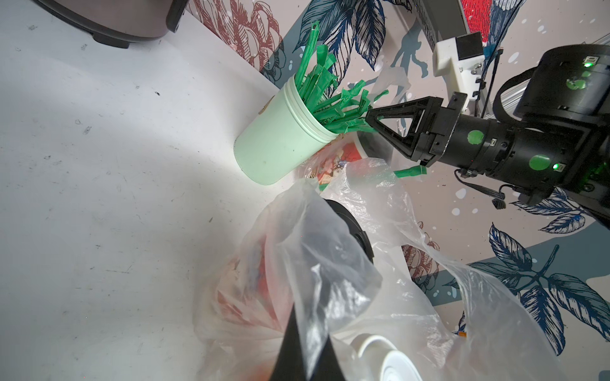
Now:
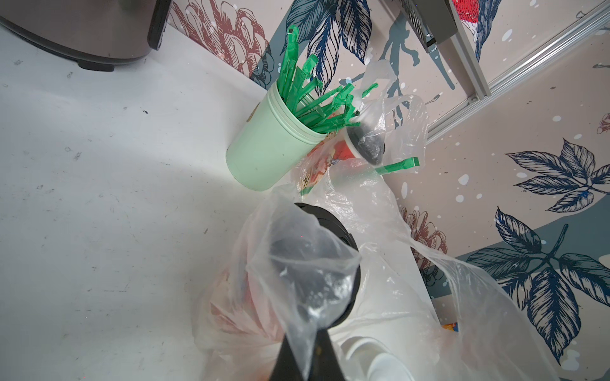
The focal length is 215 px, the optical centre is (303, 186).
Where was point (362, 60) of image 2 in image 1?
[372, 66]
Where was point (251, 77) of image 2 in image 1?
[261, 71]
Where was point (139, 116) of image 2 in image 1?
[151, 96]
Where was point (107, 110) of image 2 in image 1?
[119, 87]
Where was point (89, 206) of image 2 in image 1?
[96, 182]
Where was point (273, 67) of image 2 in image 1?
[285, 63]
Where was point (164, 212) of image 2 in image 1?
[170, 197]
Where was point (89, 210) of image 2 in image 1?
[95, 187]
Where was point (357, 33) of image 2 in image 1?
[370, 39]
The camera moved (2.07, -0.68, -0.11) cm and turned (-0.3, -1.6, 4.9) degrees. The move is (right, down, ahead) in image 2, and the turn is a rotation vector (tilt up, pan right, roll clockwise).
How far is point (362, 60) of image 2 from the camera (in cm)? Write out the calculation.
Match in image 1: (372, 66)
Lens distortion: small, but non-square pixels can throw off triangulation
Depth ≈ 62.2 cm
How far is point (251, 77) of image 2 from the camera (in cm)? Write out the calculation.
Match in image 1: (261, 71)
Lens distortion: small, but non-square pixels can throw off triangulation
Depth ≈ 60.7 cm
